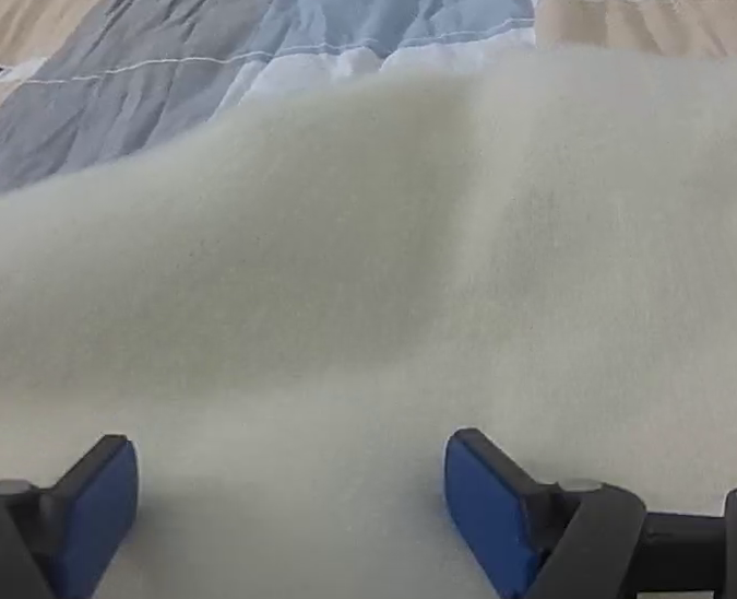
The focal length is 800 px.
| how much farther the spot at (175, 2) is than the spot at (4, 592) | 17.1 in |
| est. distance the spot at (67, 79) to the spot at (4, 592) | 17.6 in |
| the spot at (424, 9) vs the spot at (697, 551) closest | The spot at (697, 551) |
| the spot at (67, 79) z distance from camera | 18.0 in |
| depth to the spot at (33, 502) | 3.7 in |
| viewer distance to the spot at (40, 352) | 6.7 in |
